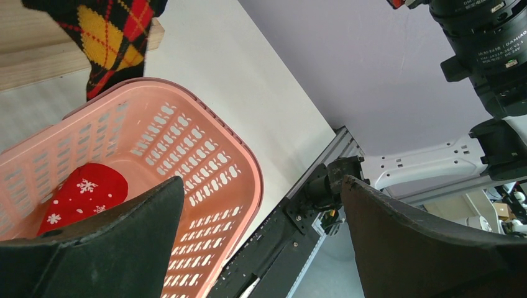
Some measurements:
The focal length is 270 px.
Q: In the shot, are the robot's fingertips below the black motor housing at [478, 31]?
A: Yes
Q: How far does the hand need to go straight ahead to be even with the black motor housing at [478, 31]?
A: 0.118 m
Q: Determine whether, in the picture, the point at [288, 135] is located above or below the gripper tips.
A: Above
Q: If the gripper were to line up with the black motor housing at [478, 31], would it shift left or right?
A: Right
